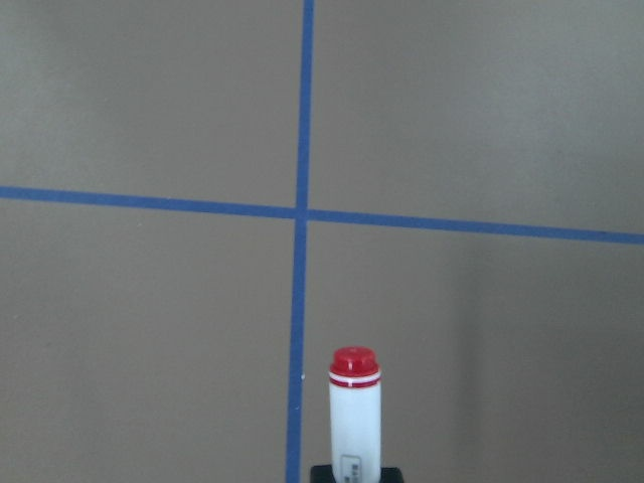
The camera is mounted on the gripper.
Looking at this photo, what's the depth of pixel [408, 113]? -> 0.448 metres
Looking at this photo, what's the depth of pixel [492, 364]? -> 0.375 metres
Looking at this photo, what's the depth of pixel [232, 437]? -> 0.332 metres
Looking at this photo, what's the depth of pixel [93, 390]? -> 0.330 metres
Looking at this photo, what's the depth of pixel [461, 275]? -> 0.398 metres
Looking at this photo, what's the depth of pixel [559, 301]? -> 0.402 metres
